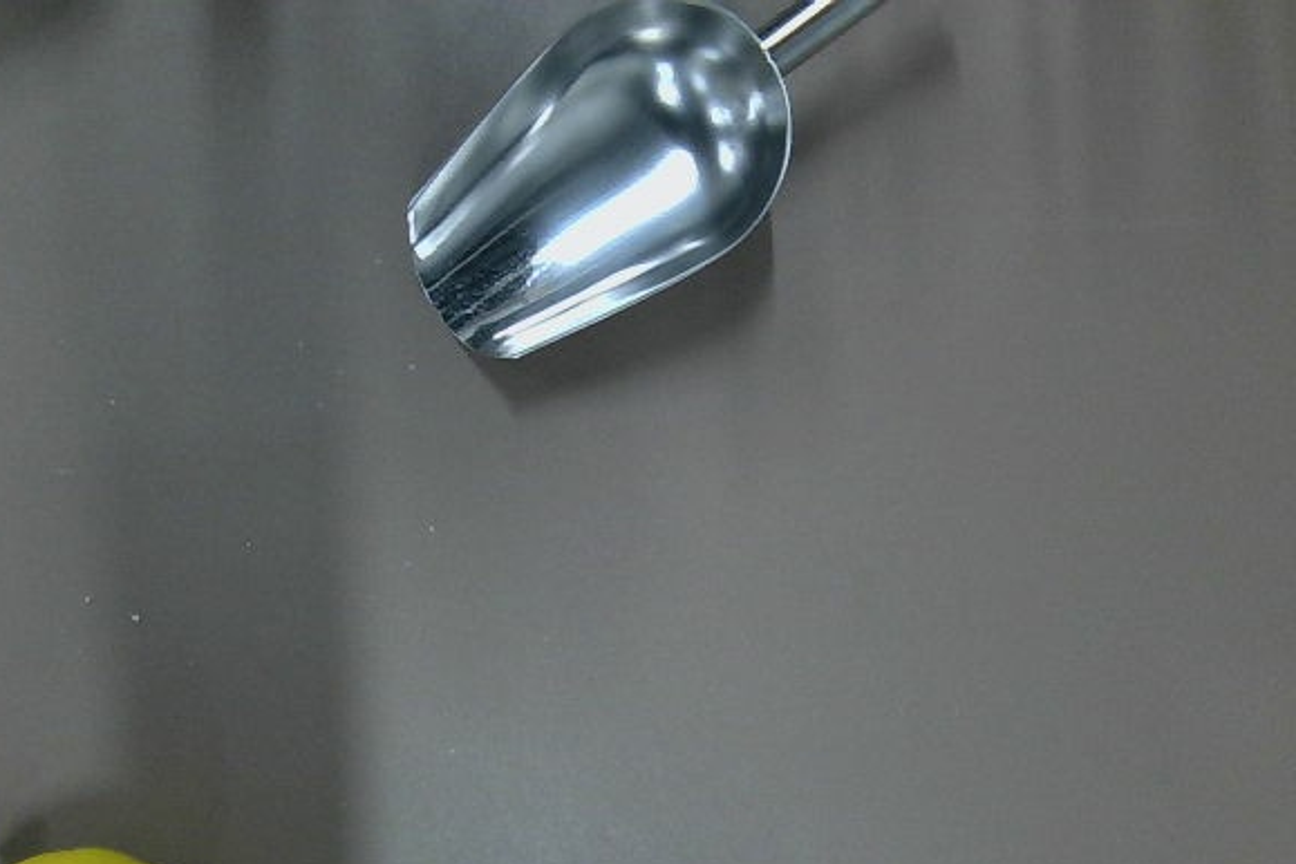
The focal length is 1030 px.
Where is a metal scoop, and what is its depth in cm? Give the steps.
Location: (603, 189)
Edge pixels: (554, 42), (737, 245)
Size in the image = sqrt((737 - 554)^2 + (245 - 42)^2) = 273 px
Real size ≈ 9.7 cm
Depth = focal length * real size / size in the image = 1030 * 9.7 / 273 = 36.6 cm
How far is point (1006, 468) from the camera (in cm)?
40.9
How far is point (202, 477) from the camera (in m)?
0.399
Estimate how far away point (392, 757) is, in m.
0.402
